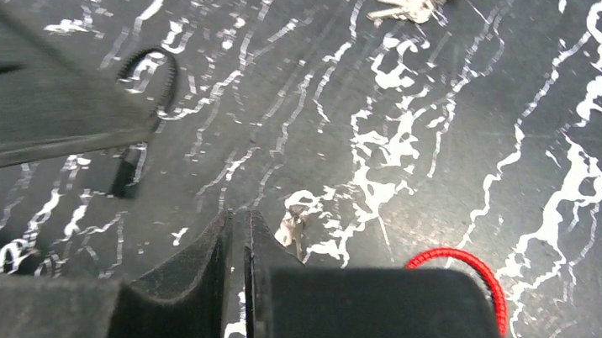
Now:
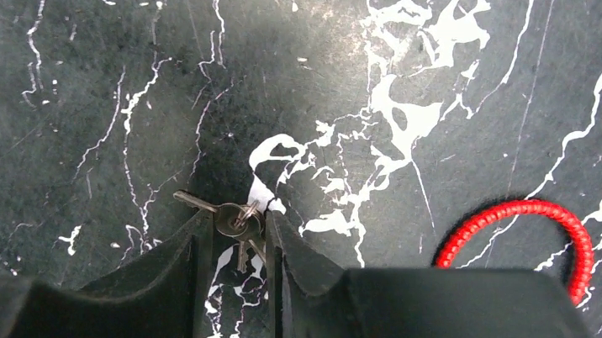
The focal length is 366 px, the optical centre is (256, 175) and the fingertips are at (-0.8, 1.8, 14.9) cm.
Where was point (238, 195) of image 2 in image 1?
[276, 222]
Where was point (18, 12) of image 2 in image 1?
[199, 122]
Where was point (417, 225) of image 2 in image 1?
[382, 257]
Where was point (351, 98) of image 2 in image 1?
[345, 176]
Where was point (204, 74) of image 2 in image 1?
[272, 156]
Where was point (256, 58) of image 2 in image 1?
[298, 151]
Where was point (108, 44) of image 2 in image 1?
[231, 138]
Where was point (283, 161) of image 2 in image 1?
[304, 205]
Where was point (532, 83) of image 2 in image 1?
[446, 179]
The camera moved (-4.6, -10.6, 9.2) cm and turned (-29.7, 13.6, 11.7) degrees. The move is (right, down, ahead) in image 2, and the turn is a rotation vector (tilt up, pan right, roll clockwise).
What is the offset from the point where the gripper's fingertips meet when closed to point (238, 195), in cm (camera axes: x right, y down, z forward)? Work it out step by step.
Match in image 1: (276, 222)
Lens distortion: small
Without the rotation = (276, 222) rotated by (29.7, -13.6, -11.7) degrees = (174, 28)
Shift in y = 28 − 195 = -167 px
Pixels from centre = 28 − 175 = -147 px
Depth = (focal length × move down − pixels from centre × move ahead) ÷ shift = (366 × (-10.6) − (-147) × 9.2) ÷ (-167) = (-3879.6 − (-1352.4)) ÷ (-167) = -2527.2 ÷ (-167) = 15.1 cm
Right of the camera = (x − centre x) × depth ÷ focal length = (238 − 256) × 15.1 ÷ 366 = -0.7 cm
Down from the camera = (y − centre y) × depth ÷ focal length = (195 − 175) × 15.1 ÷ 366 = 0.8 cm
Offset = (right, down, depth) − fingertips = (-0.7, 0.8, 15.1) − (-0.8, 1.8, 14.9) = (0.1, -1.0, 0.2) cm
Between the fingers? maybe
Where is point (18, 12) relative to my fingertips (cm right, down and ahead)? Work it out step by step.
Match in image 1: (199, 122)
Lens distortion: small
Without the rotation = (199, 122) rotated by (29.7, -13.6, -11.7) degrees = (38, -95)
Shift in y = -95 − 12 = -107 px
Pixels from centre = -95 − 175 = -270 px
Depth = (focal length × move down − pixels from centre × move ahead) ÷ shift = (366 × (-10.6) − (-270) × 9.2) ÷ (-107) = (-3879.6 − (-2484)) ÷ (-107) = -1395.6 ÷ (-107) = 13.0 cm
Right of the camera ≈ -8.6 cm
Down from the camera ≈ -5.9 cm
Offset = (right, down, depth) − fingertips = (-8.6, -5.9, 13.0) − (-0.8, 1.8, 14.9) = (-7.8, -7.7, -1.9) cm
Between the fingers? no
